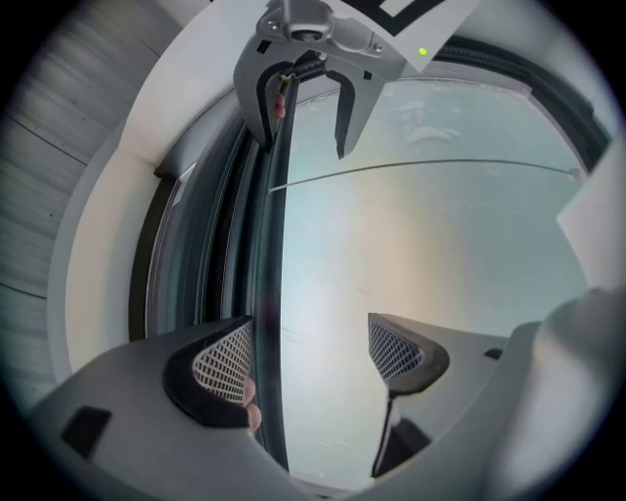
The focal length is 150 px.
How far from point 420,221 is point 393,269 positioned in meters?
0.057

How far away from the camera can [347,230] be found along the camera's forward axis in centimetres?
15.7

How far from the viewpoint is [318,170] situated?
19.4cm

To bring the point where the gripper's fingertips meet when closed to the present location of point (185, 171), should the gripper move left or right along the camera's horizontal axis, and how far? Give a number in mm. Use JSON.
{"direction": "left", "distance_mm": 585}

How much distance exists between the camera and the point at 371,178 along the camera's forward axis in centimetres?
16.1

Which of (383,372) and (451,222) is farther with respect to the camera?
(451,222)

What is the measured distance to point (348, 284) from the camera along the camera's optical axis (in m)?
0.141

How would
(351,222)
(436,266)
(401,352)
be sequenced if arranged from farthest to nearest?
(351,222) > (436,266) > (401,352)

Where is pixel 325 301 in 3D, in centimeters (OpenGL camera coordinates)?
(1.1, -5.5, -14.5)

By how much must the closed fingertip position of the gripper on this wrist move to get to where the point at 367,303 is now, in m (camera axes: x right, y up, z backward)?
(0.042, 0.001, -0.020)

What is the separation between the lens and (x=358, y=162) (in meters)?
0.174

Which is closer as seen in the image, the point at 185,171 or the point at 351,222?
the point at 351,222

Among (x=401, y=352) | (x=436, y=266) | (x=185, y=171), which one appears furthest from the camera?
(x=185, y=171)

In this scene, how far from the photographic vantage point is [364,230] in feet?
0.491

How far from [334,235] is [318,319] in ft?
0.300

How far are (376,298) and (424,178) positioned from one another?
0.474 ft

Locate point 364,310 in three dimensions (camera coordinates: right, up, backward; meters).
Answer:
(0.047, -0.059, -0.129)

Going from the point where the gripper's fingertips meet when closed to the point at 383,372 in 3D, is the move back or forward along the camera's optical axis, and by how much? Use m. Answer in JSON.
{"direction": "back", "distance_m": 0.028}

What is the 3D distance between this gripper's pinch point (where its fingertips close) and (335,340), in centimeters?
4.4

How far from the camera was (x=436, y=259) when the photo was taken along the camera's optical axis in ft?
0.382

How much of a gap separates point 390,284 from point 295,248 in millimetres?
111

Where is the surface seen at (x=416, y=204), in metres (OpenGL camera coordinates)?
(0.108, 0.047, -0.135)

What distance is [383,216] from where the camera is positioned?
145 mm

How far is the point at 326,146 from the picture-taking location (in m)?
0.204

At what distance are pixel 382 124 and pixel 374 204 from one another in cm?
14.9

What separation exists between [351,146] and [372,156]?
4.4cm

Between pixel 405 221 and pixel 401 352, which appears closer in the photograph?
pixel 401 352
